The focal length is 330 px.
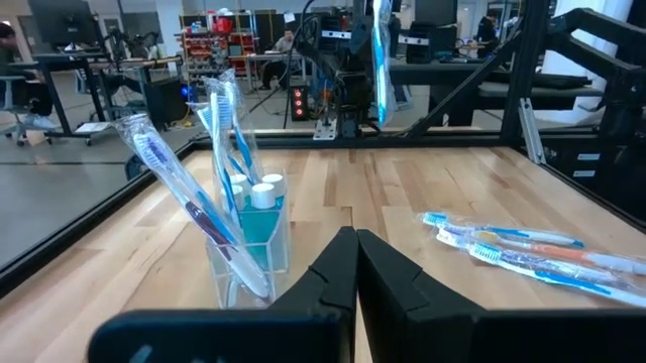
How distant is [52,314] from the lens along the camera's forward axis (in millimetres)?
333

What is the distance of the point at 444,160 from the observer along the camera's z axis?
2.207ft

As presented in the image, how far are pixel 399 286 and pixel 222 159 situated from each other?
263 millimetres

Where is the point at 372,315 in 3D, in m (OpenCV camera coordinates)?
(0.012, 0.032, 0.081)

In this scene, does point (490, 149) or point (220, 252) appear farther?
point (490, 149)

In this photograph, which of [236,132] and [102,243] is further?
[102,243]

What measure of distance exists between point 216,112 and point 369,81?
47.9 centimetres

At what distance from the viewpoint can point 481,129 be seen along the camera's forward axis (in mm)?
800

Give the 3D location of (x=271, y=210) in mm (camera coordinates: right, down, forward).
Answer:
(-57, 26, 339)

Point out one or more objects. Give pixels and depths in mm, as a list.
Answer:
- station (241, 237): 317 mm

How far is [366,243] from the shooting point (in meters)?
0.09

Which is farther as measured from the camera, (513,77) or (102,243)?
(513,77)

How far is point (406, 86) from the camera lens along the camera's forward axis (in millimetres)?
1146

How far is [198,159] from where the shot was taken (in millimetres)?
723

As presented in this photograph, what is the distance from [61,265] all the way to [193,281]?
177 millimetres

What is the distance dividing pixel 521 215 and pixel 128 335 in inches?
21.15

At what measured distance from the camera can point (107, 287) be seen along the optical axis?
365 mm

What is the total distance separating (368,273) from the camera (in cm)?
8.3
